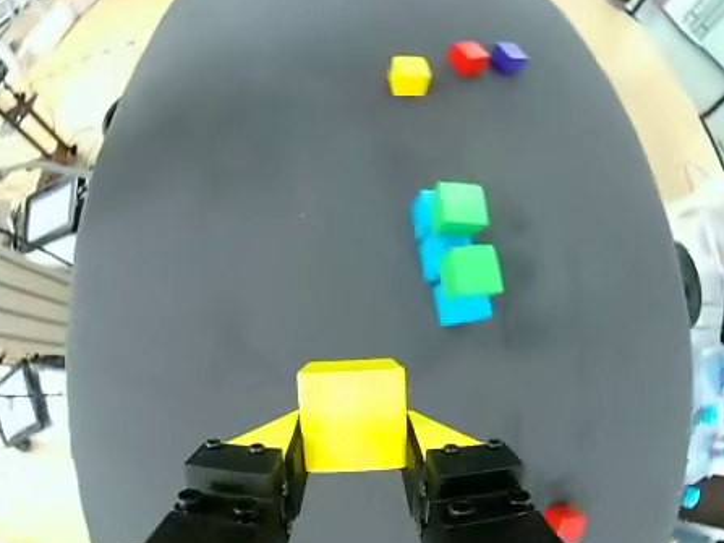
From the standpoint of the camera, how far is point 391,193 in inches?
10.75

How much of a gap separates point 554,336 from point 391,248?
0.518ft

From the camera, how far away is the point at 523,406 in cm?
23.6

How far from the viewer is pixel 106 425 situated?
202 mm

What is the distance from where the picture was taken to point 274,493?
6.6cm

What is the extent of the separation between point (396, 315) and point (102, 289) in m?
0.247

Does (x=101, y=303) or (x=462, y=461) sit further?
(x=101, y=303)

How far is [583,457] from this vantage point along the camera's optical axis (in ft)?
0.745

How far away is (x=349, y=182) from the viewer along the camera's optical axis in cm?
27.2

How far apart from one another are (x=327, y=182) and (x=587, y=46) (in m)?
0.524

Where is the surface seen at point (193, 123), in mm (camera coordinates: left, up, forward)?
(161, 143, 278)

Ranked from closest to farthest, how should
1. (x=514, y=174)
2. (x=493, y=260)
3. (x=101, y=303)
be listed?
(x=493, y=260), (x=101, y=303), (x=514, y=174)

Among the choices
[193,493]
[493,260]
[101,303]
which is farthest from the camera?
[101,303]

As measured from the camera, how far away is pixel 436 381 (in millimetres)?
237

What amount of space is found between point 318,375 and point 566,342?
0.796 ft

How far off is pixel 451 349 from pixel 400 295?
5.5cm

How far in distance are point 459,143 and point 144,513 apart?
0.428 m

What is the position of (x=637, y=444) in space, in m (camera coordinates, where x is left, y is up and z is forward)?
(-0.285, -0.173, 0.232)

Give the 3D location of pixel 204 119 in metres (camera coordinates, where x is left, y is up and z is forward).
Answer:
(0.150, 0.148, 0.281)

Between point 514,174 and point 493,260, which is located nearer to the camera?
point 493,260

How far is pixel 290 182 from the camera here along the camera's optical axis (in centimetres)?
26.8

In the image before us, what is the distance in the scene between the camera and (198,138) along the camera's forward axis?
27.4 centimetres

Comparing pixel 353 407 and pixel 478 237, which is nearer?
pixel 353 407
